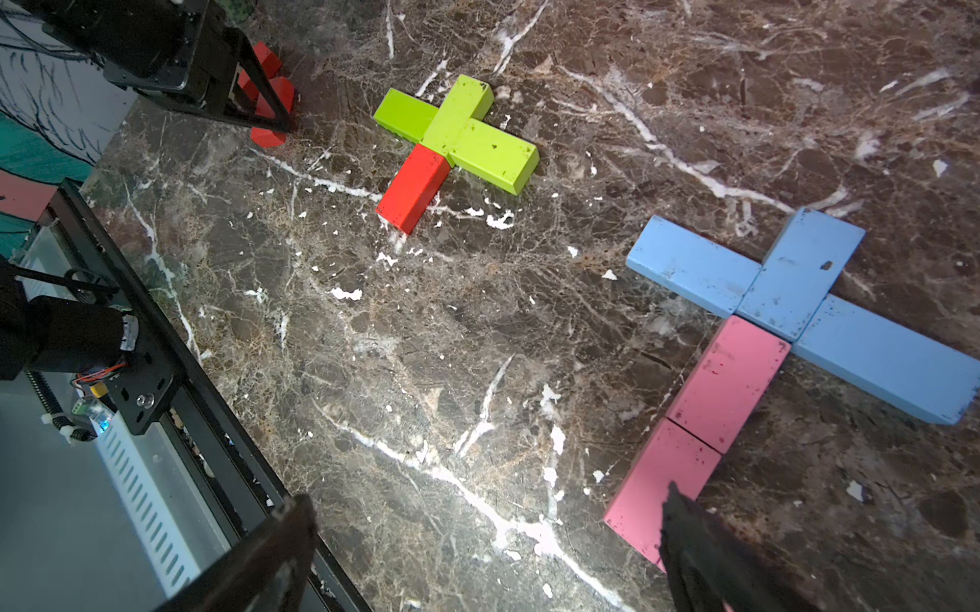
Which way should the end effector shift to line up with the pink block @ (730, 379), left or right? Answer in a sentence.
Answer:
To bring the tool in line with the pink block @ (730, 379), nudge it right.
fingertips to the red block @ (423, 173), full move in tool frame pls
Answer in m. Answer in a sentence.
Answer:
Using the gripper's own axes, the move from the fingertips to the red block @ (423, 173) is 0.049m to the left, 0.061m up and 0.215m forward.
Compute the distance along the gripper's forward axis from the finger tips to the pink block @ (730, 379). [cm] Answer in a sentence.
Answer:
For the fingertips to be even with the pink block @ (730, 379), the arm must advance 8.0cm.
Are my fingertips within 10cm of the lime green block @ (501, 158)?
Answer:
No.
